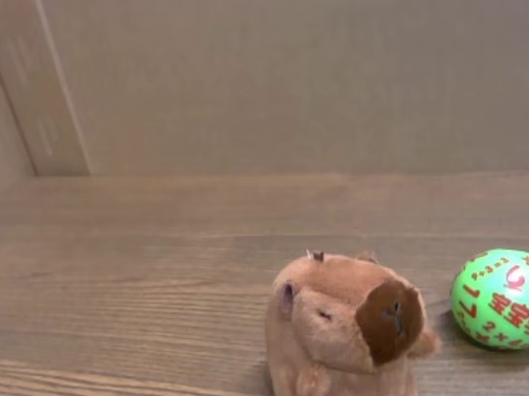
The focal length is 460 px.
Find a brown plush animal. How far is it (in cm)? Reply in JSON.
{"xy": [349, 332], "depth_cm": 21.0}
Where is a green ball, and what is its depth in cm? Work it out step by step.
Pixel: (507, 290)
Endpoints: (507, 250), (507, 348)
Apparent span = 348 - 250 = 98 px
Actual span ≈ 6.2 cm
Distance = focal length × actual span / apparent span = 460 × 6.2 / 98 = 29.1 cm
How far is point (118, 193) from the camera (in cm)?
62.6
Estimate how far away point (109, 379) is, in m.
0.333
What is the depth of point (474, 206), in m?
0.480
